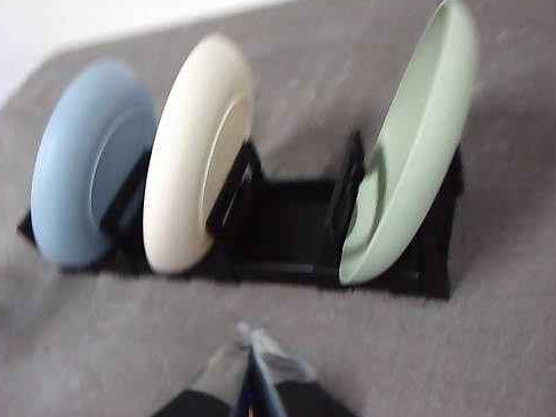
I'm curious how long the blue plate at pixel x=99, y=130 is.
Roughly 17.7 centimeters.

